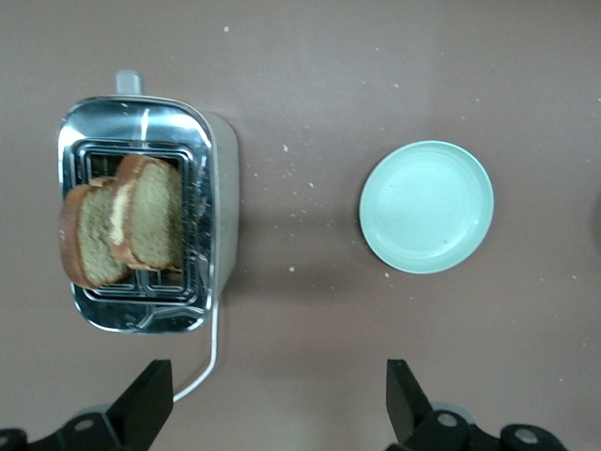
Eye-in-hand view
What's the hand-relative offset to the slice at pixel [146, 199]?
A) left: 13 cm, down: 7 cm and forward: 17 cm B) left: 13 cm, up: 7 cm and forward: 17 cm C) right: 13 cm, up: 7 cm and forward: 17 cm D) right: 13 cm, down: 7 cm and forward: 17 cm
B
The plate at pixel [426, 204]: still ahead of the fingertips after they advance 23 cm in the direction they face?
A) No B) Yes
B
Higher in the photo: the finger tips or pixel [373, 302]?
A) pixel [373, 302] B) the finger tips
A
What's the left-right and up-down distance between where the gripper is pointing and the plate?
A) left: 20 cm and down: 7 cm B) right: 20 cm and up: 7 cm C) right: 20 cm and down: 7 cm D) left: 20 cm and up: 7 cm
B
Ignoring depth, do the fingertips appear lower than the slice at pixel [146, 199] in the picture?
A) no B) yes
B
